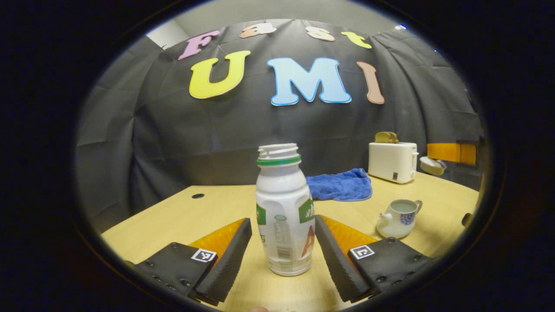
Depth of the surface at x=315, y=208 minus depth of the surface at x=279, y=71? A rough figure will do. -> -155 mm.
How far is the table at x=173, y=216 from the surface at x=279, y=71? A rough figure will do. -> 742 mm.
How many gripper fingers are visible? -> There are two gripper fingers visible.
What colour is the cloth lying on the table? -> Blue
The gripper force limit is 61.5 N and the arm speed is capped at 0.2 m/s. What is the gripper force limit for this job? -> 61.5 N
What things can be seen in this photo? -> A bottle, a cloth, a toaster, a small cup-like container, a table, a dark curtain with letters on it, and the gripper's fingers.
